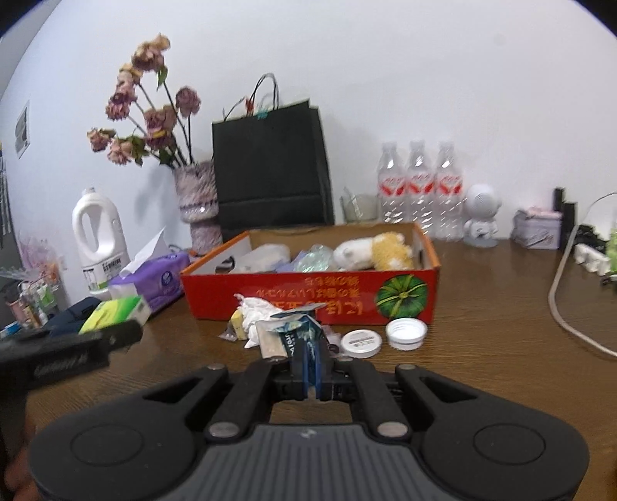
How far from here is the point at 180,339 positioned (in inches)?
13.58

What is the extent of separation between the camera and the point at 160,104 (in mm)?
691

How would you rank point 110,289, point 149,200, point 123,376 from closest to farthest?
point 123,376 → point 110,289 → point 149,200

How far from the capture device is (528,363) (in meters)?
0.215

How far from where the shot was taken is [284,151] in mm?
554

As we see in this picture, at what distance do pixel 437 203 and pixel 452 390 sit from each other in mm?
574

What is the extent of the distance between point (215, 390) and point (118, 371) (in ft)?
1.002

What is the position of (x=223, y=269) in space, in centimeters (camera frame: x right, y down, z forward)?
(-14.6, -1.4, 47.0)

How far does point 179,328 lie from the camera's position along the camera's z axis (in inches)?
14.64

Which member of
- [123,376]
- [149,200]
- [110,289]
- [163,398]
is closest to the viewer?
[163,398]

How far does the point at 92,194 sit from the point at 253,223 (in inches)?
14.75

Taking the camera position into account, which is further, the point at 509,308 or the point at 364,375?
the point at 509,308

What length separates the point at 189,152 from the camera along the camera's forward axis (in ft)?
1.982

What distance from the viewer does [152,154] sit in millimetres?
613

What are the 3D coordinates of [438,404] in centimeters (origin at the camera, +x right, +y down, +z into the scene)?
(3.3, 3.3, 6.3)

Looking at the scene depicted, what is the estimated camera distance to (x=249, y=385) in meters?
0.078

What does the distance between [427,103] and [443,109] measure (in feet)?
0.128

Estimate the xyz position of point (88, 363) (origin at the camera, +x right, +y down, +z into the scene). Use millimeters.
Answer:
(-123, 48, 119)

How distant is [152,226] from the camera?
889mm

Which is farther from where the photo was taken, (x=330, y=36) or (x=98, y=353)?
(x=330, y=36)

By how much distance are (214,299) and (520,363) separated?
0.367 m

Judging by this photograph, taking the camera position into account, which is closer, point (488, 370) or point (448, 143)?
point (488, 370)

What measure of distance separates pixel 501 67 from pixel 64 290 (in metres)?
2.295
